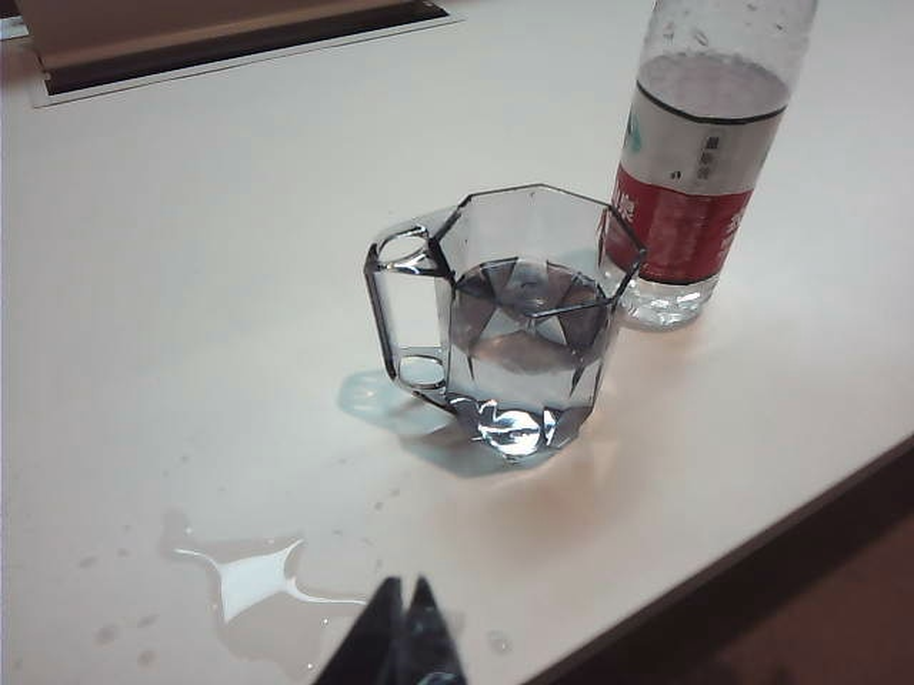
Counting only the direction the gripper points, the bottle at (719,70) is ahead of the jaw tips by 8.7 in.
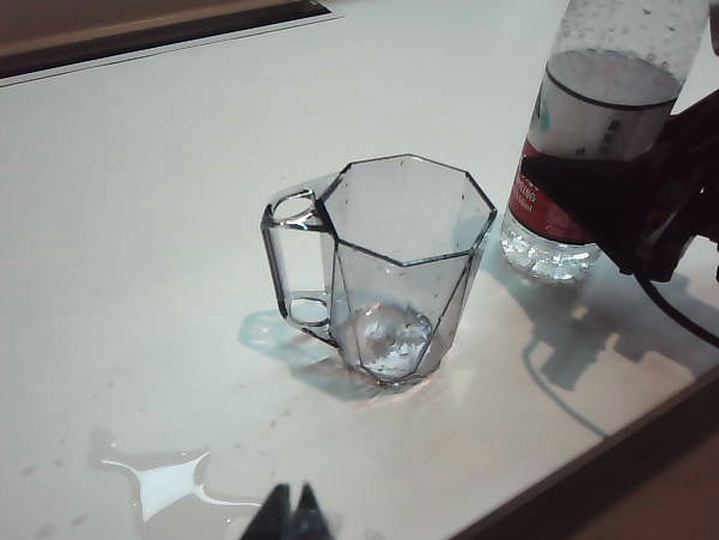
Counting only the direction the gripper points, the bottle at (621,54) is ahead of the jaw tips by 8.4 in.
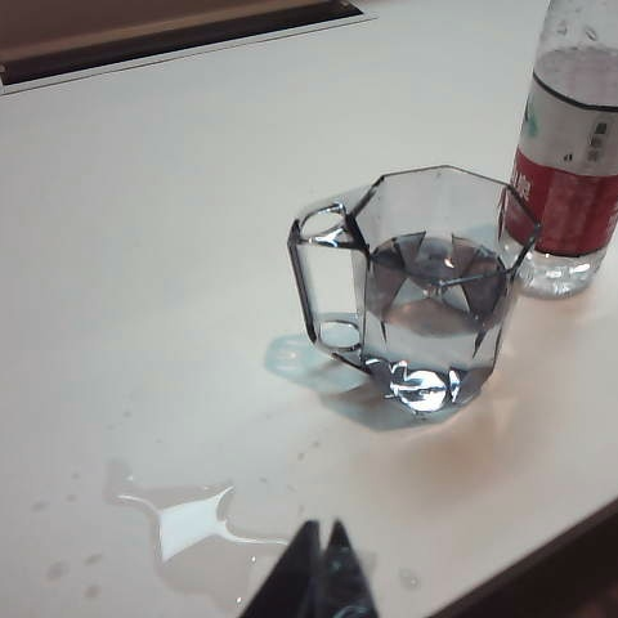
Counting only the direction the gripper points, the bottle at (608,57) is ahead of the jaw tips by 8.7 in.
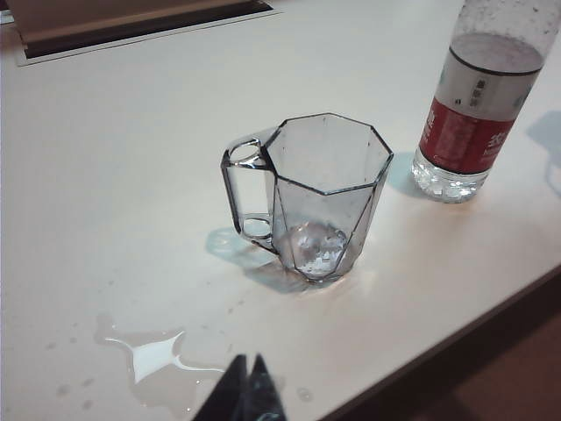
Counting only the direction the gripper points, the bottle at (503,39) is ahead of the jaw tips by 8.8 in.
